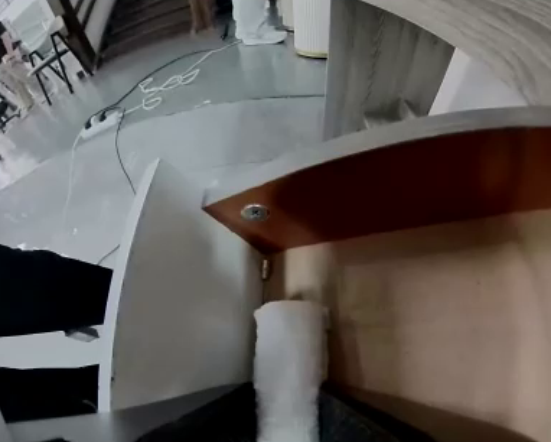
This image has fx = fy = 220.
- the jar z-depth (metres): not visible
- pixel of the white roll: (x=290, y=363)
